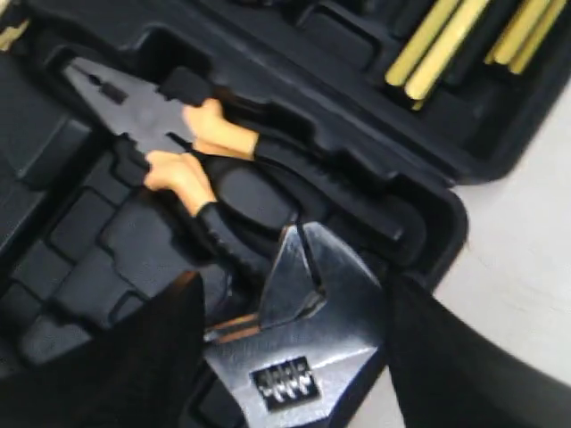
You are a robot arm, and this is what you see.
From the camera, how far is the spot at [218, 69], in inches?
7 in
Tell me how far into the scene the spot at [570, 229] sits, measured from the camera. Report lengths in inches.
7 in
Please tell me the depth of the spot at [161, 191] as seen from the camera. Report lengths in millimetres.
174 mm
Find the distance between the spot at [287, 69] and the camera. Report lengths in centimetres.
17 cm
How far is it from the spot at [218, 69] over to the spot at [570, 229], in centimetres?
16 cm
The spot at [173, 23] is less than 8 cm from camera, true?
nope
